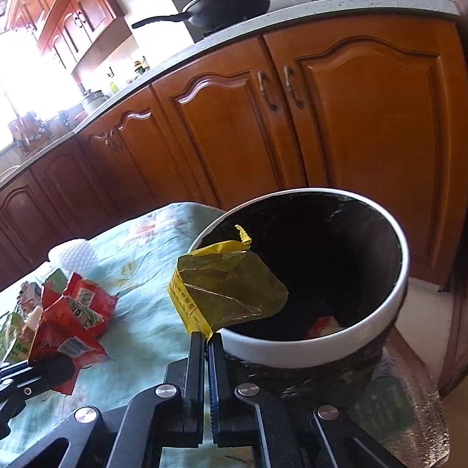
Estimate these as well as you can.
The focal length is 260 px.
To grasp the yellow wrapper, the gripper must open about 2.1in.
The 3D distance between the trash bin seen at (280, 354) and the yellow wrapper seen at (221, 286) comes to 2.5in.
The z-distance from the camera to the trash bin is 6.0in.
From where the picture was taken, the yellow wrapper is about 5.1in away.
